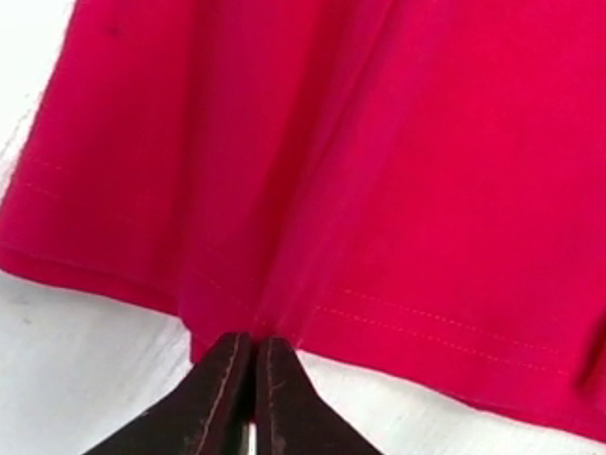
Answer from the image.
3D distance between the spot at pixel (605, 56) and the spot at pixel (430, 234): 7 centimeters.
the spot at pixel (361, 385) distance from lens: 21 centimeters.
less depth (the spot at pixel (309, 143) vs the spot at pixel (577, 318)): The spot at pixel (309, 143).
farther from camera (the spot at pixel (6, 132) vs the spot at pixel (430, 234)): The spot at pixel (430, 234).
